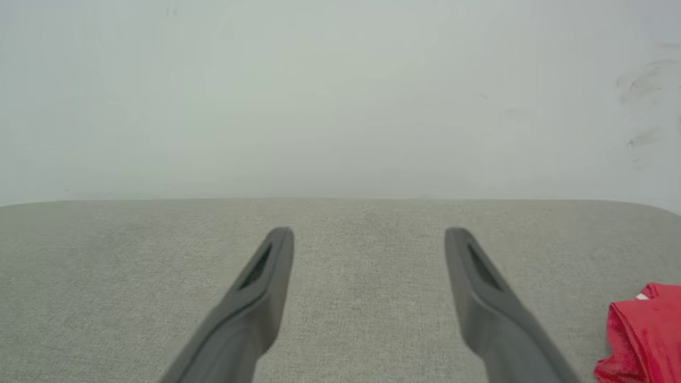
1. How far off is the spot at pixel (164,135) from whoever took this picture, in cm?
Around 75.8 centimeters.
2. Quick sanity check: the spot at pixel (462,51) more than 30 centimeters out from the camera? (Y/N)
Y.
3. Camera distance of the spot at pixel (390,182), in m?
Around 0.714 meters.
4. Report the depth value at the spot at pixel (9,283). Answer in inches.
Around 16.8 inches.
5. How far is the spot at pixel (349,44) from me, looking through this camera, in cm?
Around 61.9 centimeters.
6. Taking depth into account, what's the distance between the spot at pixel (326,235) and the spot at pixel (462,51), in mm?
Around 368 millimeters.
